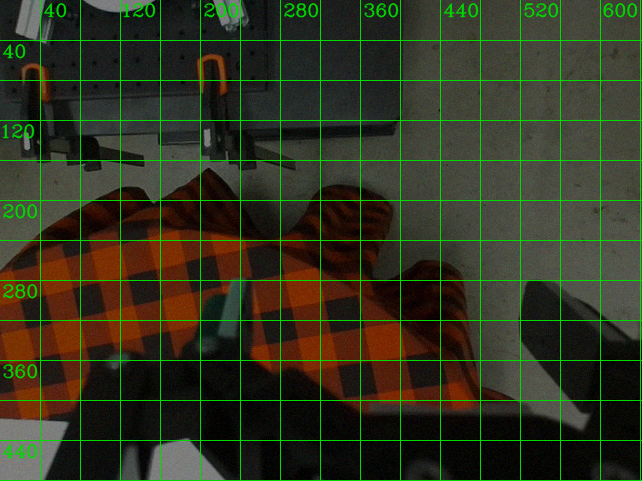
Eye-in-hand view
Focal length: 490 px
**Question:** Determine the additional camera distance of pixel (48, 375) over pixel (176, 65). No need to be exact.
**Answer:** About 13cm.

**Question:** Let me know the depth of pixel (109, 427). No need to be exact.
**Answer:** About 9cm.

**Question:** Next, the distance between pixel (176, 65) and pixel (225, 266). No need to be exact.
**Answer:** About 24cm.

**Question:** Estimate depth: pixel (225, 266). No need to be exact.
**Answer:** About 60cm.

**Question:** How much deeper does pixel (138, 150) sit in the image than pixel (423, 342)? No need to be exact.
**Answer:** About 78cm.

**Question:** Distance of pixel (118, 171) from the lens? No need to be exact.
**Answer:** About 138cm.

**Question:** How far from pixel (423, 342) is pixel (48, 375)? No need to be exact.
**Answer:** About 50cm.

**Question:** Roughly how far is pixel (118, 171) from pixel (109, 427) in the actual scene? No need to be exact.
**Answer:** About 142cm.

